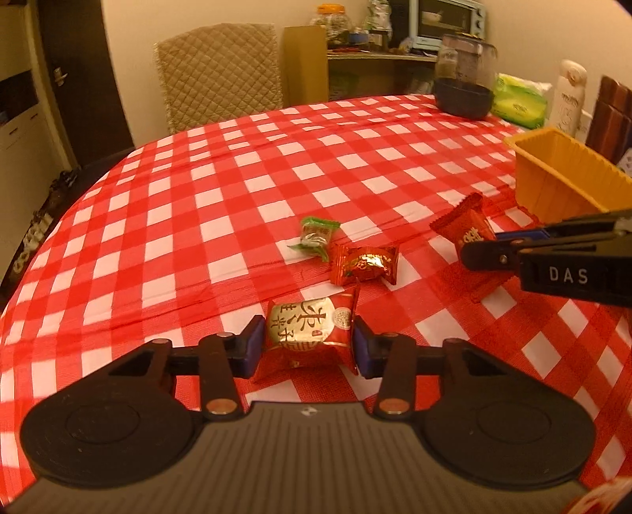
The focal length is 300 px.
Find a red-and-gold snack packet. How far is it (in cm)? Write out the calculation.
Position in the image: (354, 263)
Edge pixels: (332, 264), (397, 265)
Size in pixels = sqrt((397 - 332)**2 + (265 - 264)**2) = 65 px
Actual size ~ 4.5 cm
Distance = focal length * actual size / size in pixels = 300 * 4.5 / 65 = 20.8 cm
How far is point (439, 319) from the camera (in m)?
0.172
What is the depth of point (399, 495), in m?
0.034
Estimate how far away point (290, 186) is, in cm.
29.0
